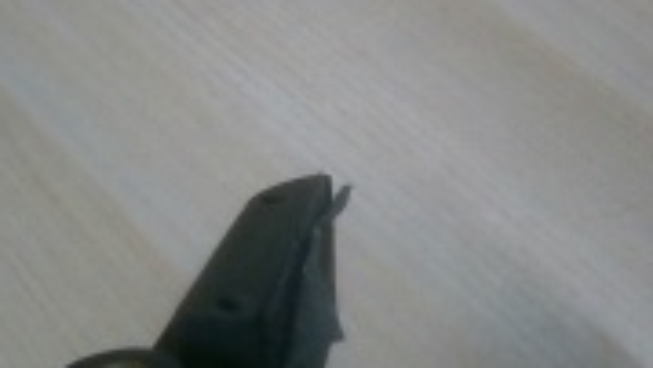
1. What's the range from the camera to the spot at pixel 541,187?
a. 0.143 metres
b. 0.406 metres
c. 0.286 metres
d. 0.202 metres
a. 0.143 metres
2. What's the straight distance from the spot at pixel 257,129 over to the spot at pixel 625,224?
a. 0.033 metres
b. 0.072 metres
b. 0.072 metres
3. Please give distance of the spot at pixel 541,187 from the spot at pixel 74,340.
a. 0.142 metres
b. 0.087 metres
b. 0.087 metres
4. is the spot at pixel 625,224 behind the spot at pixel 209,96 depth-wise
a. Yes
b. No
b. No
5. How much distance separates the camera from the spot at pixel 74,340?
a. 0.085 metres
b. 0.145 metres
c. 0.247 metres
d. 0.050 metres
b. 0.145 metres
